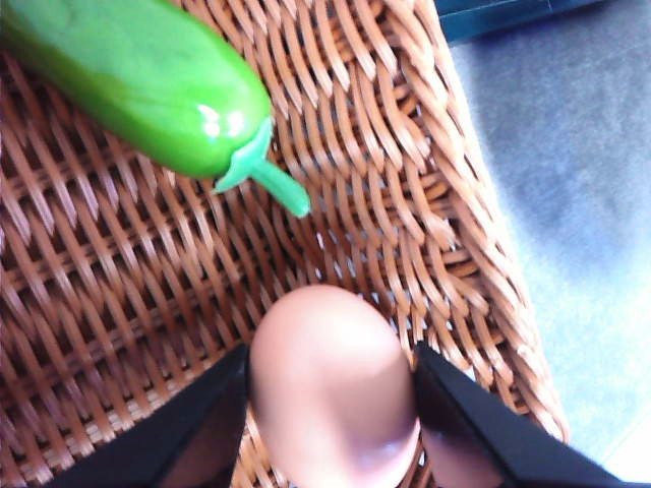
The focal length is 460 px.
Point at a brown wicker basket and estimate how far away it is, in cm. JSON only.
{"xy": [138, 273], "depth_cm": 12.4}
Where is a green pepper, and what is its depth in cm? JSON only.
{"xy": [148, 70], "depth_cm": 9.4}
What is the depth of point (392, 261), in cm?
12.8
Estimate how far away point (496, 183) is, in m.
0.20
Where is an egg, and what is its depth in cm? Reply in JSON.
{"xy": [333, 402], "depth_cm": 11.1}
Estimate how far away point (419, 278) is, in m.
0.12
